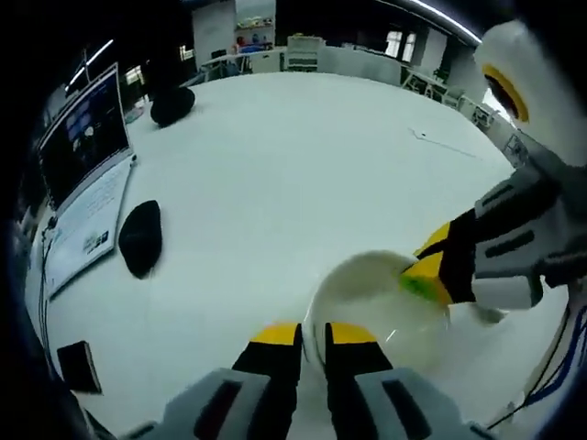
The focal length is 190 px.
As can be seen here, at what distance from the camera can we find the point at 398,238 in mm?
207

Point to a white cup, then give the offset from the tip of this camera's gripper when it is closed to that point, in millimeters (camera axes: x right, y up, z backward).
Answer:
[376,307], offset (49, 0, 2)

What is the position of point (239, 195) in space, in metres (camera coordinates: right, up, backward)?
(-0.084, 0.048, -0.223)

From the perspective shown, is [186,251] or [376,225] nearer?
[186,251]

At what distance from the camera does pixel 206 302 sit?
155 millimetres

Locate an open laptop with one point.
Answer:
(87, 173)

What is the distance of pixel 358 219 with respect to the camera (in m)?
0.22

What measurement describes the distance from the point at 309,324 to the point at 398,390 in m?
0.06

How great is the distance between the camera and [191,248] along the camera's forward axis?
0.18 meters

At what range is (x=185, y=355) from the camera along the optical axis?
0.12m

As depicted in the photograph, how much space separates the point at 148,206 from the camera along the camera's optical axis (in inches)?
7.15

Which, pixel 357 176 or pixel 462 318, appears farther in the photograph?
pixel 357 176

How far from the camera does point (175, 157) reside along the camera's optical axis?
0.873ft

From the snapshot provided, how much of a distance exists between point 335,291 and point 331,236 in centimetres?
9.4

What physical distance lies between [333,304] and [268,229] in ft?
0.38

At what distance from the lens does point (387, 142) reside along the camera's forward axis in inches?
12.61

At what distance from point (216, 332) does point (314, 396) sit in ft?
0.33

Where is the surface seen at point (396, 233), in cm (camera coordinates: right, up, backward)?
(10.2, 0.2, -21.0)

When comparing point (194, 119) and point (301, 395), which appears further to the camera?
point (194, 119)

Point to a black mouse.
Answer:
(140, 236)
